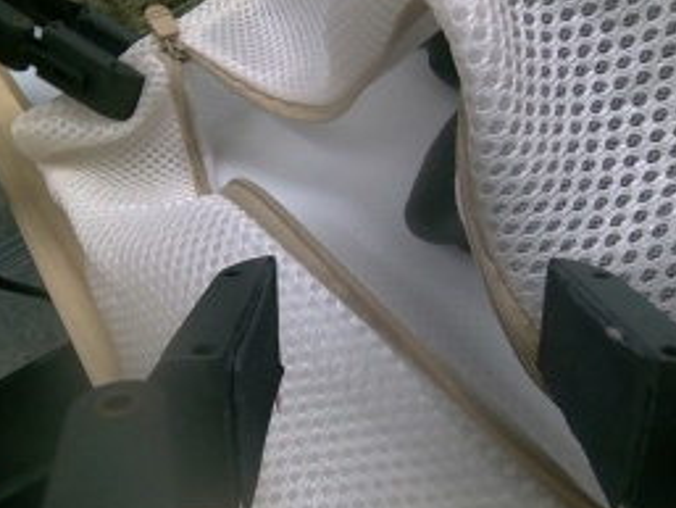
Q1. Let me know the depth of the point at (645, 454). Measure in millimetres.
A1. About 70 mm

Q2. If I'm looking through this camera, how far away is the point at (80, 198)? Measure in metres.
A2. About 0.245 m

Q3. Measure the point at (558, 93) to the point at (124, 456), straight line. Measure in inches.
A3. About 5.0 in

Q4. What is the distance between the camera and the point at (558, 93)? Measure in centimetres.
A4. About 14.0 cm

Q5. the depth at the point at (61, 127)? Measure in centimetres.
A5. About 24.8 cm

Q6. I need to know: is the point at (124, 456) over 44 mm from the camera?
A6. Yes

